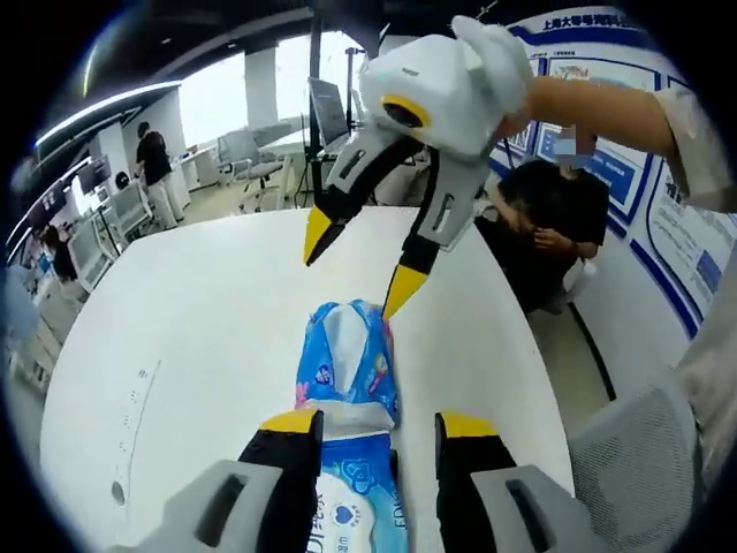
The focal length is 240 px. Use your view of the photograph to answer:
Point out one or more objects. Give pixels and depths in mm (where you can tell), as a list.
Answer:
- blue soft tissue pack (346,362): 219 mm
- white round table (196,334): 293 mm
- mesh chair (645,460)

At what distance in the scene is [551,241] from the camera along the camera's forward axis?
28.42 inches

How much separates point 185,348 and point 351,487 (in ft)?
1.003

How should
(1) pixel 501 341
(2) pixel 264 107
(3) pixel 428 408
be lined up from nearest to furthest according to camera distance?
(3) pixel 428 408
(1) pixel 501 341
(2) pixel 264 107

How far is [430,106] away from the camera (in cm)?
8.5

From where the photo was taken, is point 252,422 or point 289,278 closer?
point 252,422

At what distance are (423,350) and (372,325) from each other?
0.278ft

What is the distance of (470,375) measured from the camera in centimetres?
26.8

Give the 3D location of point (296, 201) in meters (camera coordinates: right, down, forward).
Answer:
(-0.823, -0.986, 2.142)

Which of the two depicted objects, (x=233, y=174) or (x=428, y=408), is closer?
(x=428, y=408)

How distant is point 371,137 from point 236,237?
0.472 metres

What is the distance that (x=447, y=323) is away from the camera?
1.060 feet

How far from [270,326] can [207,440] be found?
0.179 meters

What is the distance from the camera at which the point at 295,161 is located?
5.718 ft

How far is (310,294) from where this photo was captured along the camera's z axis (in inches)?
13.97

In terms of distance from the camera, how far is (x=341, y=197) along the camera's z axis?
0.162m

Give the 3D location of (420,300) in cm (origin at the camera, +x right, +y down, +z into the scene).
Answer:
(5.9, -0.2, 35.2)

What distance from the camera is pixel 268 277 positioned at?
382mm
